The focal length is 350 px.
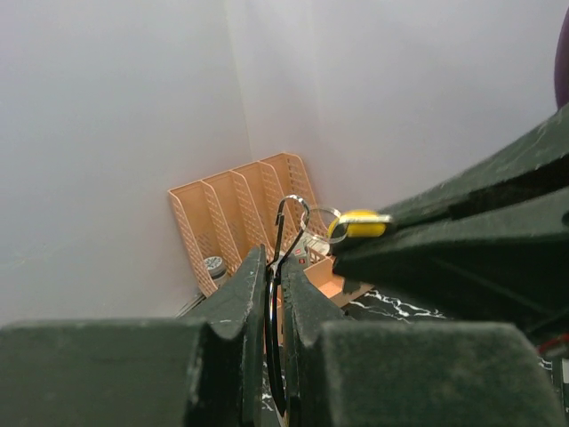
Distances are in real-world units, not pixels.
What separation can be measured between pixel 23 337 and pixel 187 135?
2.762 ft

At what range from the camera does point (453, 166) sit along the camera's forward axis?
697mm

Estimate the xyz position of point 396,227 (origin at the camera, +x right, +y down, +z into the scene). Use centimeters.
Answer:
(4.5, 0.4, 13.3)

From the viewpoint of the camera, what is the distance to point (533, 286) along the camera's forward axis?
127 mm

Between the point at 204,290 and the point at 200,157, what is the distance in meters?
0.327

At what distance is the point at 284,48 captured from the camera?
2.633 ft

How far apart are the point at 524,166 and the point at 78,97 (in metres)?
0.711

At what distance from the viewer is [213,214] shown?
2.769ft

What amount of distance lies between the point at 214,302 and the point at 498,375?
69 millimetres

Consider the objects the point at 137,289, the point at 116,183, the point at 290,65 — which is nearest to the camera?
the point at 116,183

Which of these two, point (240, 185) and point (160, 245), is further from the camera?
point (240, 185)

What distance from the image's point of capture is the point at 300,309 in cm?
8.4

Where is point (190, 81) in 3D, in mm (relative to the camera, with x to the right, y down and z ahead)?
(-204, -315, 812)

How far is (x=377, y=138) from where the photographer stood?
30.25 inches

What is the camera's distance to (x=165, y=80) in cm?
76.3

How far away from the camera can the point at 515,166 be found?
0.121m

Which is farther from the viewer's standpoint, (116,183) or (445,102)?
(116,183)
